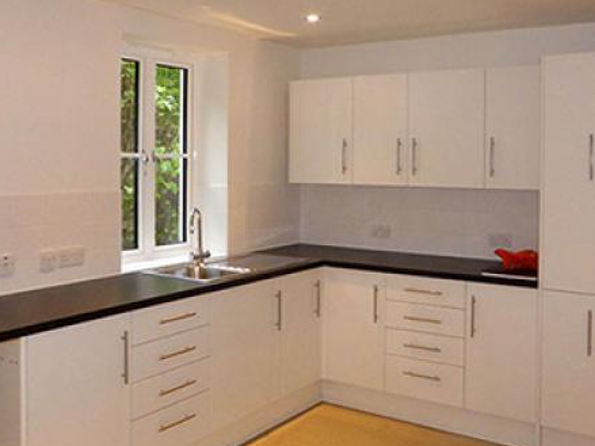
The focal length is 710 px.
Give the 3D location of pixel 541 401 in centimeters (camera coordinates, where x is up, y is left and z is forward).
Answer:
(-91, -125, 366)

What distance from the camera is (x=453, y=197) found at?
4515 mm

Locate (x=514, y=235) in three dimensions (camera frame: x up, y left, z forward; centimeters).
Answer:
(-7, -131, 430)

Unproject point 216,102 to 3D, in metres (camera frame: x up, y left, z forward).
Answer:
(0.76, 0.52, 4.51)

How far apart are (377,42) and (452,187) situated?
113 cm

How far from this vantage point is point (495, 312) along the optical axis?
12.4 ft

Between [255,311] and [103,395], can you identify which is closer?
[103,395]

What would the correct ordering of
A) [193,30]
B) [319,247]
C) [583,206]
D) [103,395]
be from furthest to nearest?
[319,247]
[193,30]
[583,206]
[103,395]

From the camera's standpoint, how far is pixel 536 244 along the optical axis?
13.9 feet

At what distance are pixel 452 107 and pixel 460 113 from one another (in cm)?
6

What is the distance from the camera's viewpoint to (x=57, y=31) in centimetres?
335

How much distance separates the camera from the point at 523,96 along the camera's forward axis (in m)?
3.94

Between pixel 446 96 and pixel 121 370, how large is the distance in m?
2.42

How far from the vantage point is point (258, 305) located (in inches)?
150

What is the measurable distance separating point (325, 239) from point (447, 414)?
1545 millimetres

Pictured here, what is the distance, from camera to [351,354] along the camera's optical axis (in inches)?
167

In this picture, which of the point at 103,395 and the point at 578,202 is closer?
the point at 103,395

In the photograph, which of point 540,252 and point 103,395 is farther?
point 540,252

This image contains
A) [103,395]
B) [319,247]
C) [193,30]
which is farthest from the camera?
[319,247]

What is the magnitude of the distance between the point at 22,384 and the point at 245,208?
2246mm

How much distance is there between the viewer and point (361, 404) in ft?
14.2

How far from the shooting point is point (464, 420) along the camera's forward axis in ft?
13.1

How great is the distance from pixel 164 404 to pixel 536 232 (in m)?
2.37
